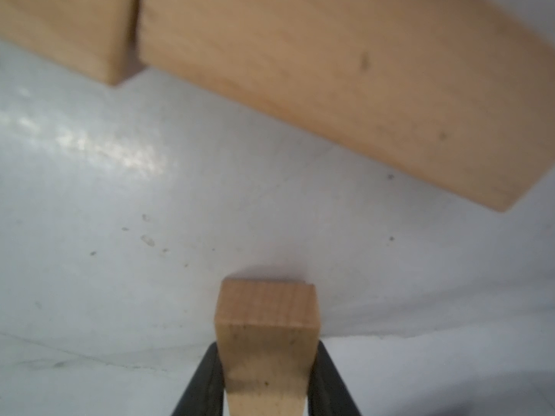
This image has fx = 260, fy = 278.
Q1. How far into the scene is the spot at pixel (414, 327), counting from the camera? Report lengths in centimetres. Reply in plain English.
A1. From where the picture was taken, the spot at pixel (414, 327) is about 10.3 centimetres away.

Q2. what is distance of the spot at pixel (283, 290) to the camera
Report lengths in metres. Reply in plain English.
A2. From the viewpoint of this photo, the spot at pixel (283, 290) is 0.079 metres away.

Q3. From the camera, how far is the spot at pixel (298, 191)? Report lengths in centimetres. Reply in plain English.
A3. From the viewpoint of this photo, the spot at pixel (298, 191) is 6.5 centimetres away.

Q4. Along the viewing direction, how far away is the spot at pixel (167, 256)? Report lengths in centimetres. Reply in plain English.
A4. Looking through the camera, the spot at pixel (167, 256) is about 7.2 centimetres away.

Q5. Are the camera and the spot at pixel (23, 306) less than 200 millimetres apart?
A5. Yep

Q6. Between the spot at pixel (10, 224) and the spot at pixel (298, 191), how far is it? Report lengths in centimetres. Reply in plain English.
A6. As the crow flies, the spot at pixel (298, 191) to the spot at pixel (10, 224) is 7.2 centimetres.

